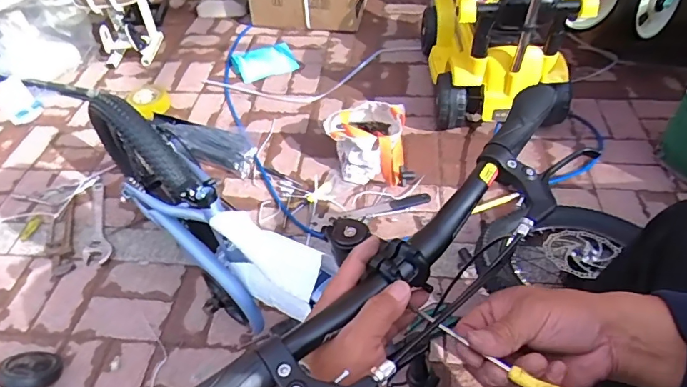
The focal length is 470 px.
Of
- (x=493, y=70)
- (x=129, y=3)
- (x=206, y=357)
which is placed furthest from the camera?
(x=129, y=3)

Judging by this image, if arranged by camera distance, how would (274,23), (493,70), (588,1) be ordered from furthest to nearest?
1. (274,23)
2. (493,70)
3. (588,1)

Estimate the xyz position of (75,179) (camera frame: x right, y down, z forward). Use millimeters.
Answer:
(-770, -40, 1336)

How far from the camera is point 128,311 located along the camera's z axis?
3.409 ft

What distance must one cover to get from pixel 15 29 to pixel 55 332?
4.198 ft

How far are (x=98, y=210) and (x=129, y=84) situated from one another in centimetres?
58.7

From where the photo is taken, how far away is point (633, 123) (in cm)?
138.4

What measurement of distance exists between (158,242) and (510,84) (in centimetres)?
99.0

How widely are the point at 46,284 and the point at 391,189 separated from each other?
0.873 meters

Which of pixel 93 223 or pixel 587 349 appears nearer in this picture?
pixel 587 349

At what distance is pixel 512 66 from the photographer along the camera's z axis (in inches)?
46.29

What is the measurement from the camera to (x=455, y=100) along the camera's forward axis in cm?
127.0

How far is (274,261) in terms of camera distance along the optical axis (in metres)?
0.632

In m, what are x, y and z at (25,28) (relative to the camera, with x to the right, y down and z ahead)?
(-1.165, -0.605, 1.703)

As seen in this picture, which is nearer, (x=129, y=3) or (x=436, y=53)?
(x=436, y=53)

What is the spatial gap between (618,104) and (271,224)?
1.139 meters

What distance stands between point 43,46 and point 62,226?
0.897 m

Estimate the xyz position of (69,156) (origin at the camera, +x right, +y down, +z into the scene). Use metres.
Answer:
(-0.840, -0.115, 1.426)

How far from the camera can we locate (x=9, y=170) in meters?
1.396

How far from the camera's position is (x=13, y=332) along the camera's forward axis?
1019 millimetres

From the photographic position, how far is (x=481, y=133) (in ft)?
4.452

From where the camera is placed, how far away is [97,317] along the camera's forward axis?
1.035 meters

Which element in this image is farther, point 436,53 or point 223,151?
point 436,53
